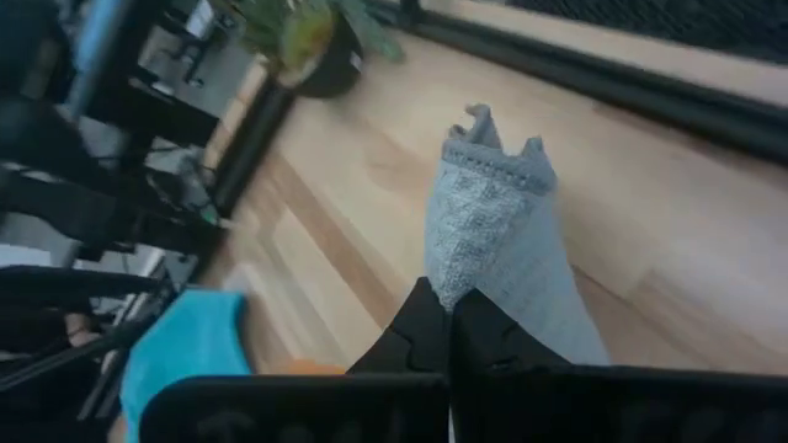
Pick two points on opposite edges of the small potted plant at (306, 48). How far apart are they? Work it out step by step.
True size ≈ 16.1 cm
Edge pixels: (249, 48), (400, 48)
Size in the image = 400 - 249 = 151 px
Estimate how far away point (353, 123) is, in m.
0.42
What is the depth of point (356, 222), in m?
0.38
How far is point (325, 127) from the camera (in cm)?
45.0
